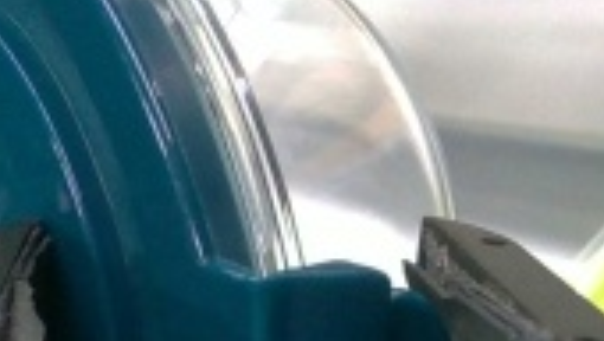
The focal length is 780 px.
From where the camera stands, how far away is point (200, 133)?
0.079 metres

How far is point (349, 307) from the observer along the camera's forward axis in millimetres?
76

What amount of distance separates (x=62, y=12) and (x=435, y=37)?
30.3 centimetres

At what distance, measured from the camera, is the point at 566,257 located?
0.980 feet

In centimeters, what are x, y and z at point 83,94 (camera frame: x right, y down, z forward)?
(-2.5, -0.9, 8.5)

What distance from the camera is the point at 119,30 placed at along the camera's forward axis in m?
0.080

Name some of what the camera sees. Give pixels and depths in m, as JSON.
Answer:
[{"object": "container", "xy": [1, 76], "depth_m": 0.098}]

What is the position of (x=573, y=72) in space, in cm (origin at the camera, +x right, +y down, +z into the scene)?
(10.2, -3.7, 32.4)

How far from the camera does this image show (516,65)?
34.0 cm

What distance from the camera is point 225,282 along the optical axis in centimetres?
7.2

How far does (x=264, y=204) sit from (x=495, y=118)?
26.2 cm

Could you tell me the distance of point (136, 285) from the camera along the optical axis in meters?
0.082

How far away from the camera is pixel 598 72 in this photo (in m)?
0.318

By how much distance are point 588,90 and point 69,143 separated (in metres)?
0.266

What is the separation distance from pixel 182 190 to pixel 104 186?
13 millimetres
